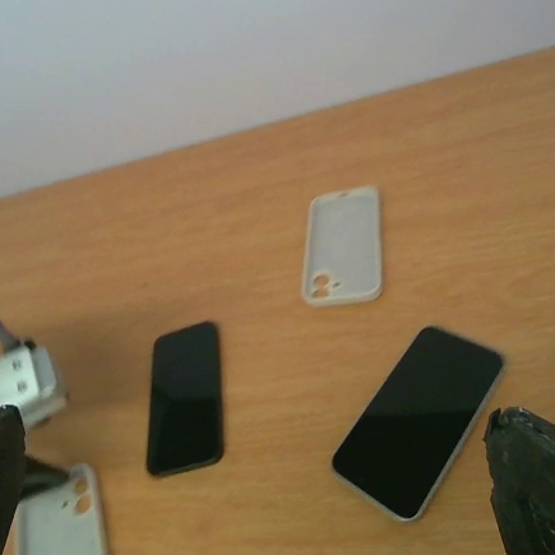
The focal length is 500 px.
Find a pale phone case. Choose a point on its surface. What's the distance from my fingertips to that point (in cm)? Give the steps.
Where the fingertips would meet: at (253, 433), depth ~ 9.5 cm
Pale phone case: at (343, 243), depth ~ 51.6 cm
Forward = object depth - fingertip depth = 51.6 - 9.5 = 42.1 cm
Right of the fingertips ~ 9.5 cm
Down from the fingertips ~ -4.7 cm
Straight-line distance = sqrt(forward**2 + right**2 + down**2) = sqrt(42.1**2 + 9.5**2 + (-4.7)**2) = 43.4 cm
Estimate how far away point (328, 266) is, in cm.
50.2
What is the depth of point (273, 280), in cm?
52.4
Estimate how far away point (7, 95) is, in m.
0.77
